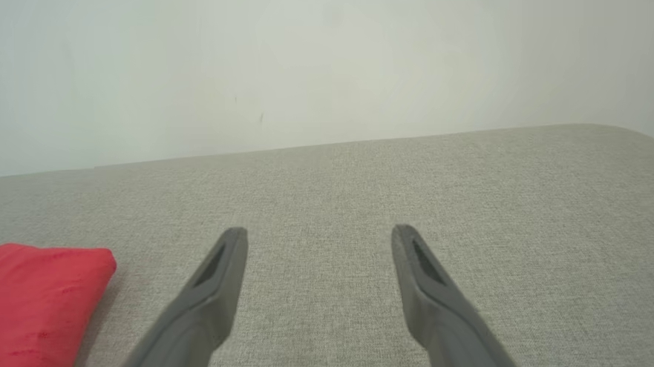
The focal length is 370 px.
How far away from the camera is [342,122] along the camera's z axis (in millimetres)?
592

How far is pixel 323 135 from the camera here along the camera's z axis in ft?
1.97

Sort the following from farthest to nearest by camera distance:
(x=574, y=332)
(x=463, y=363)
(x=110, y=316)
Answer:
(x=110, y=316)
(x=574, y=332)
(x=463, y=363)

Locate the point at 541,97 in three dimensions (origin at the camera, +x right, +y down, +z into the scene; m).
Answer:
(0.328, -0.131, 0.563)

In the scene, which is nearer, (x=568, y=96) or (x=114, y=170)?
(x=114, y=170)

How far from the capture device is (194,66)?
1.858ft

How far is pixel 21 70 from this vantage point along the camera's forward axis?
1.884 ft

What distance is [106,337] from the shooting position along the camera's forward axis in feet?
0.67

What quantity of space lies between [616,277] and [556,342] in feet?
0.23

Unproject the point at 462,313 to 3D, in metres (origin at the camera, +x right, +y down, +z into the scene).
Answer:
(0.029, 0.028, 0.075)

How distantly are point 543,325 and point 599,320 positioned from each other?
3.0cm

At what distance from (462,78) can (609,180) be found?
0.983 ft

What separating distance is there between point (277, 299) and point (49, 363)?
12.0cm

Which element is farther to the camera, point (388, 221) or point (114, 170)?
point (114, 170)

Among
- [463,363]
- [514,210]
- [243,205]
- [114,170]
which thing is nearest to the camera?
[463,363]

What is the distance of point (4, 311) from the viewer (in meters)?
0.19

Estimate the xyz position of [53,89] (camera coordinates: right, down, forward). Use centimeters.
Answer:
(-42.8, -14.8, 58.5)

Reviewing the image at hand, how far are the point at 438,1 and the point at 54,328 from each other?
553mm

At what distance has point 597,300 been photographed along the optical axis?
0.19 meters

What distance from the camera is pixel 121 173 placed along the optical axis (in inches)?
17.05

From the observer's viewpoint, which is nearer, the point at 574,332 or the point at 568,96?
the point at 574,332

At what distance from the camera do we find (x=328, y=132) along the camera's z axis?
60.0 cm

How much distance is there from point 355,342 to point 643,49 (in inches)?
24.74
